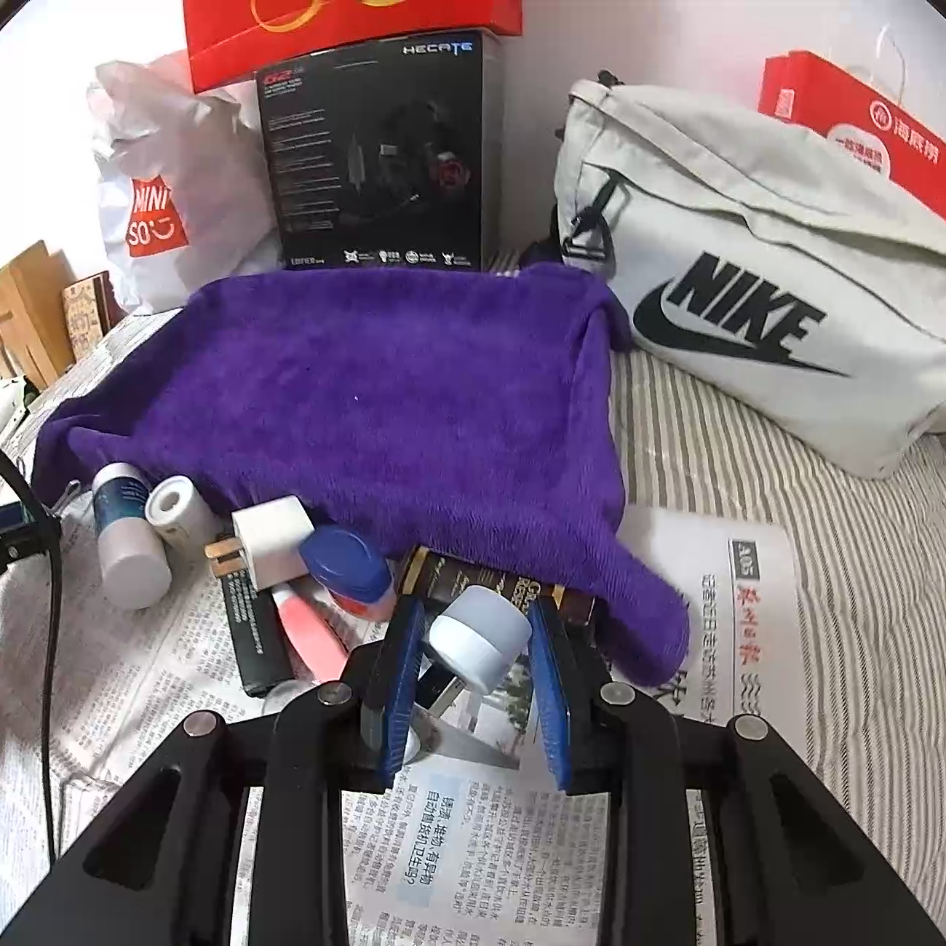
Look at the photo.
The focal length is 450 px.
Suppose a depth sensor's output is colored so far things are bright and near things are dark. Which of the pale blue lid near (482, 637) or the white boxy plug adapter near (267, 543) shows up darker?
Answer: the pale blue lid
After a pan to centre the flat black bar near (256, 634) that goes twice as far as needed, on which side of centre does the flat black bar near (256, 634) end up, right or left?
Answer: right
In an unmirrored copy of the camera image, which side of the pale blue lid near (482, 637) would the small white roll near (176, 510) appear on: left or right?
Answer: left
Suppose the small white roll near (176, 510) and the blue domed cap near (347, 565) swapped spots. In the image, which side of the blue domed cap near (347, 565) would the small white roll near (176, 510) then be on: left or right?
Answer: right
